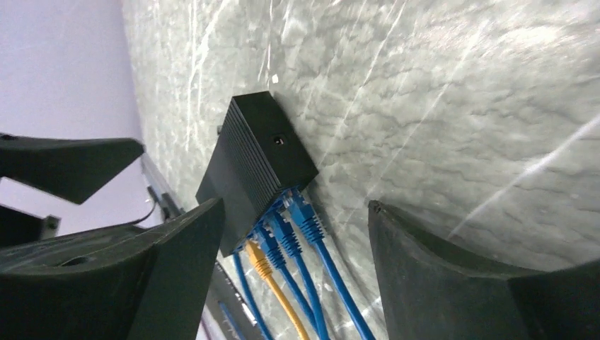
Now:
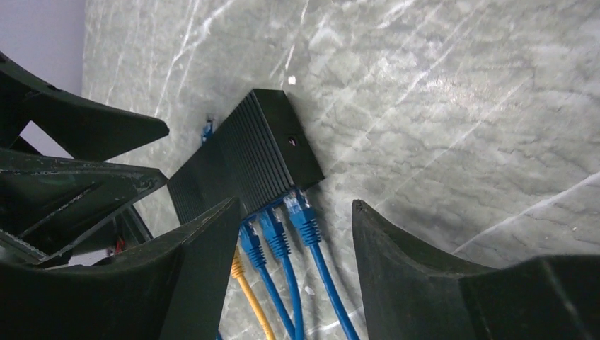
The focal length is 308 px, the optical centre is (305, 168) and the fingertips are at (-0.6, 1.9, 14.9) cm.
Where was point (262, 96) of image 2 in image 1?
[243, 101]
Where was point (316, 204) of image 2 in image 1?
[317, 200]
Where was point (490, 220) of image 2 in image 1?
[478, 197]
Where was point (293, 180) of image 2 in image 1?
[280, 180]
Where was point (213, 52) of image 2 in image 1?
[214, 67]
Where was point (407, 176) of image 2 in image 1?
[388, 159]
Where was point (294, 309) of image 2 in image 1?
[314, 307]
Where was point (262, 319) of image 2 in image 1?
[294, 318]
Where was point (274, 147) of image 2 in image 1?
[259, 150]
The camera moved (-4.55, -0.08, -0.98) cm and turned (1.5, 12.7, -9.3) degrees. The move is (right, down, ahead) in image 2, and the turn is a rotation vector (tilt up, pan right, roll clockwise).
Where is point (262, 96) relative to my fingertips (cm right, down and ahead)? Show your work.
Match in image 1: (243, 101)
Lens distortion: small
Without the rotation = (243, 101) rotated by (-1.5, -12.7, 9.3) degrees = (180, 90)
Shift in x = 180 - 262 = -82 px
Pixels from centre = 180 - 305 = -125 px
Depth = (focal length * move right - pixels from centre * move ahead) / shift = (308 * (-4.55) - (-125) * (-0.98)) / (-82) = (-1401.4 - 122.5) / (-82) = -1523.9 / (-82) = 18.6 cm
Right of the camera = (x - centre x) * depth / focal length = (262 - 305) * 18.6 / 308 = -2.6 cm
Down from the camera = (y - centre y) * depth / focal length = (96 - 168) * 18.6 / 308 = -4.3 cm
Offset = (right, down, depth) - fingertips = (-2.6, -4.3, 18.6) - (-0.6, 1.9, 14.9) = (-2.0, -6.2, 3.7) cm
Between the fingers? no
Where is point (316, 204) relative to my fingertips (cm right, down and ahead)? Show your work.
Match in image 1: (317, 200)
Lens distortion: small
Without the rotation = (317, 200) rotated by (-1.5, -12.7, 9.3) degrees = (242, 205)
Shift in x = 242 - 316 = -74 px
Pixels from centre = 242 - 305 = -63 px
Depth = (focal length * move right - pixels from centre * move ahead) / shift = (308 * (-4.55) - (-63) * (-0.98)) / (-74) = (-1401.4 - 61.74) / (-74) = -1463.14 / (-74) = 19.8 cm
Right of the camera = (x - centre x) * depth / focal length = (316 - 305) * 19.8 / 308 = 0.7 cm
Down from the camera = (y - centre y) * depth / focal length = (204 - 168) * 19.8 / 308 = 2.3 cm
Offset = (right, down, depth) - fingertips = (0.7, 2.3, 19.8) - (-0.6, 1.9, 14.9) = (1.3, 0.4, 4.9) cm
Between the fingers? no
